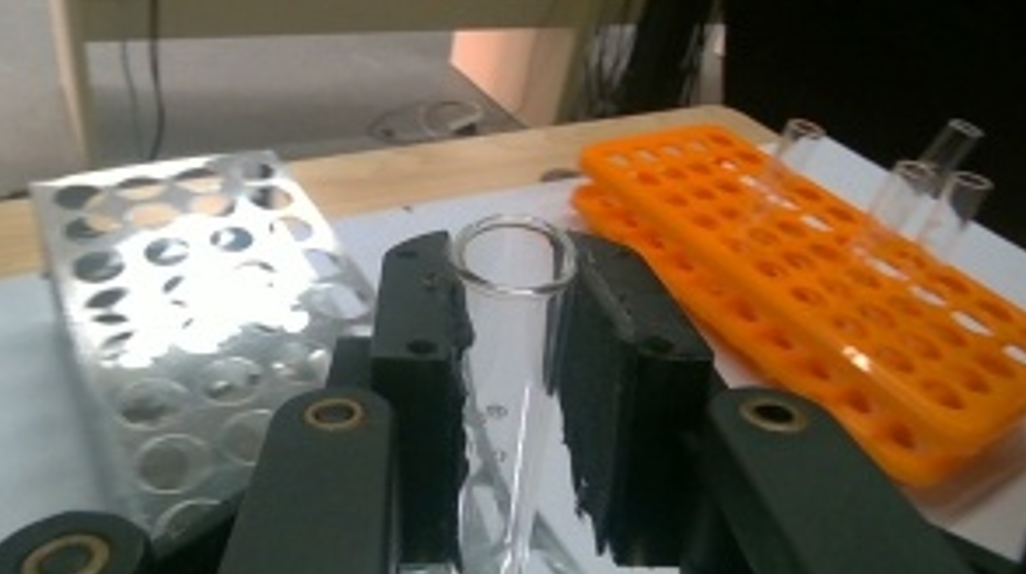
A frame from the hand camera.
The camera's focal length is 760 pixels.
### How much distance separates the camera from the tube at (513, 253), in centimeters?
11.5 cm.

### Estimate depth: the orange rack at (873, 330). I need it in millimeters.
339 mm.

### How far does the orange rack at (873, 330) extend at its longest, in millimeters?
240 mm.

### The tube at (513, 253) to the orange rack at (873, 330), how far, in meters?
0.294 m.

